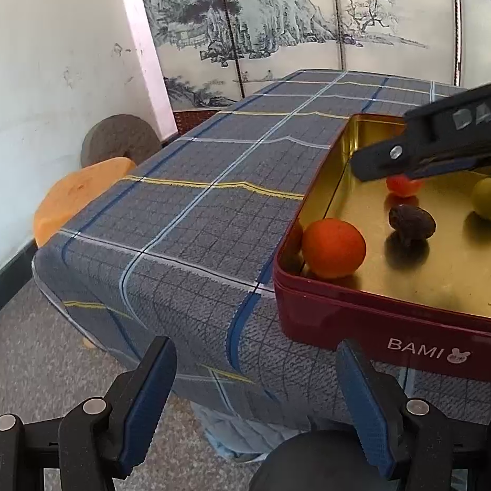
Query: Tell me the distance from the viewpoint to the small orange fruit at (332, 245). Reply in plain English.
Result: The camera is separated from the small orange fruit at (332, 245) by 18.1 centimeters.
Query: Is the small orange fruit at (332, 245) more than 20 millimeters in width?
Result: yes
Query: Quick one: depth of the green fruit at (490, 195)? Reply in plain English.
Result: The z-distance from the camera to the green fruit at (490, 195) is 20.3 centimeters.
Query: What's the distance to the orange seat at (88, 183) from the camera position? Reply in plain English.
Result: The orange seat at (88, 183) is at a depth of 79.3 centimeters.
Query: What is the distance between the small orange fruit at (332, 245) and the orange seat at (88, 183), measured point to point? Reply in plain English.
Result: The vector from the small orange fruit at (332, 245) to the orange seat at (88, 183) has a length of 81.6 centimeters.
